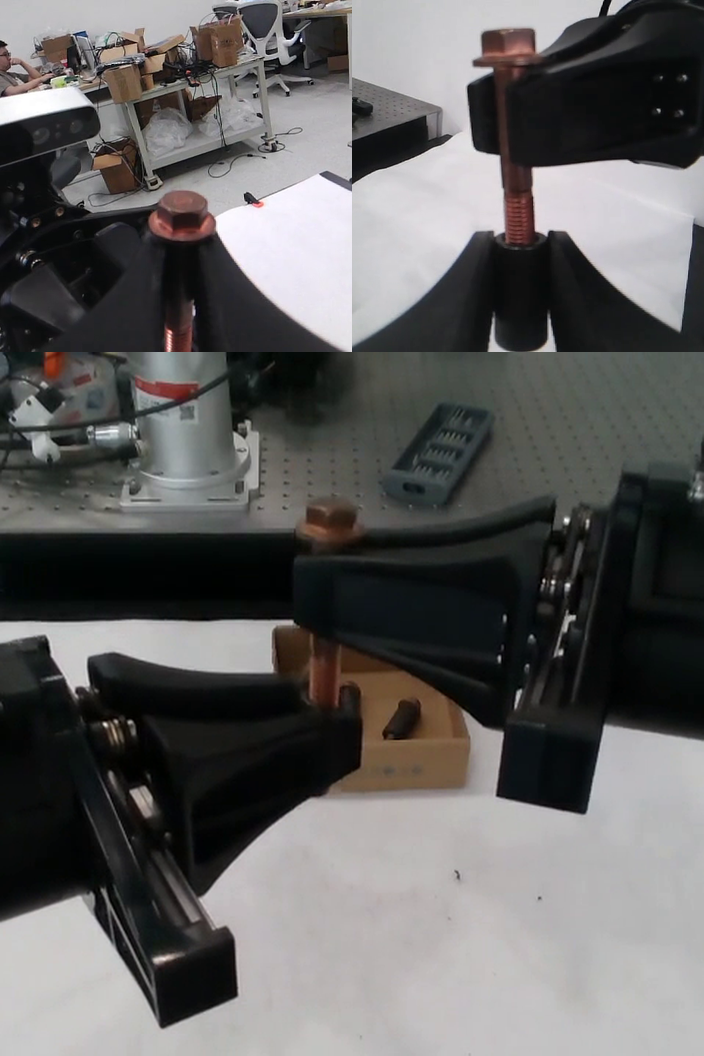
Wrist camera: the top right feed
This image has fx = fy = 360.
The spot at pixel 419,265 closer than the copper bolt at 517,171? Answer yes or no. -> No
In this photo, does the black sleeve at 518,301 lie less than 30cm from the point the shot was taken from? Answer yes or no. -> Yes
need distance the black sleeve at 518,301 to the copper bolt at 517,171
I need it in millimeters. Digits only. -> 38
